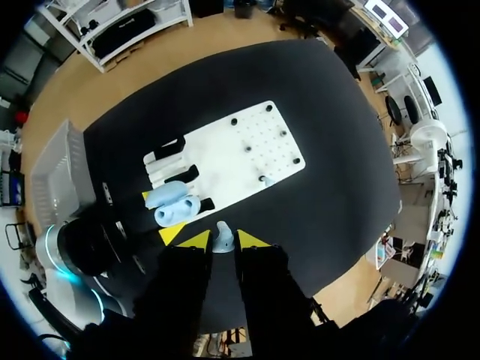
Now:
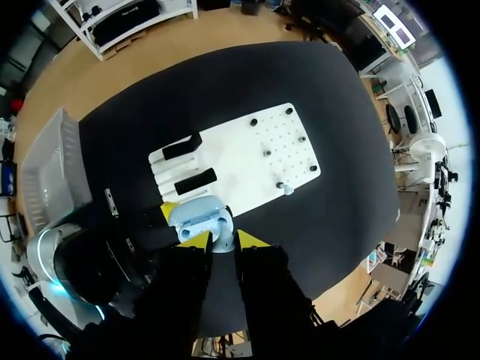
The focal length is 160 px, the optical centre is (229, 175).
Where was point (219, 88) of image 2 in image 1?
[203, 93]
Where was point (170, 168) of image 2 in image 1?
[161, 168]
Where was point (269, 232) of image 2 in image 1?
[257, 226]
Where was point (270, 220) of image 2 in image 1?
[255, 213]
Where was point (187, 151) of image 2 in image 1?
[174, 152]
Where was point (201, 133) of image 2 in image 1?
[185, 136]
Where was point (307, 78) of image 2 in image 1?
[289, 75]
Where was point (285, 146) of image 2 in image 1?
[266, 142]
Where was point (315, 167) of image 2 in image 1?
[298, 160]
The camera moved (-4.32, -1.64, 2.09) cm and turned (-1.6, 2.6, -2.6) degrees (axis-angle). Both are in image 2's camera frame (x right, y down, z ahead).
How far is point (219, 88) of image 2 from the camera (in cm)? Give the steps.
Same point in image 1: (203, 93)
Lens distortion: too large to triangulate
Depth ≈ 28.0 cm
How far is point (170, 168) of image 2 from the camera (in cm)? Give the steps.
Same point in image 1: (161, 168)
Lens distortion: too large to triangulate
Depth ≈ 26.1 cm
